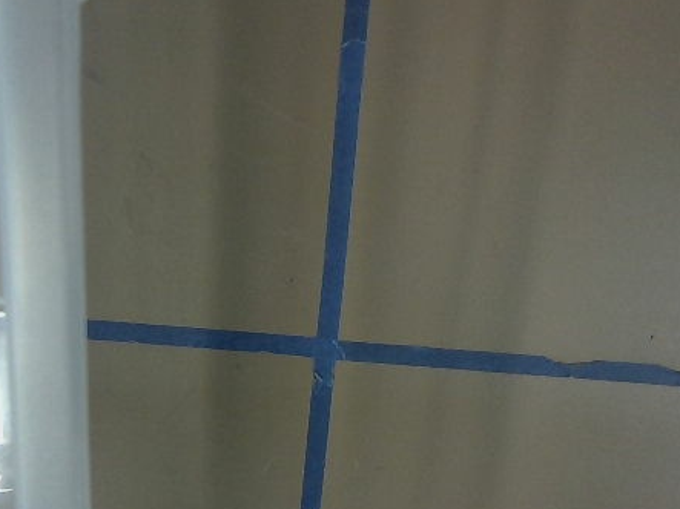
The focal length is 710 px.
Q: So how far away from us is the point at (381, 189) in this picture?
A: Depth: 313 mm.
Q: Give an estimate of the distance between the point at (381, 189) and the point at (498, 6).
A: That's roughly 86 mm.
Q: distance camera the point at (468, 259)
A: 322 mm from the camera.
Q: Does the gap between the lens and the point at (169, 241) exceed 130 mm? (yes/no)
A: Yes
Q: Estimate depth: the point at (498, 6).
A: Somewhere near 297 mm.
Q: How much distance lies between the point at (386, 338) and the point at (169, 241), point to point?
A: I'd say 108 mm.
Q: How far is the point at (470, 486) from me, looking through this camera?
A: About 351 mm.
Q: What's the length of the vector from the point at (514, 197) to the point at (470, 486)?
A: Roughly 144 mm in a straight line.
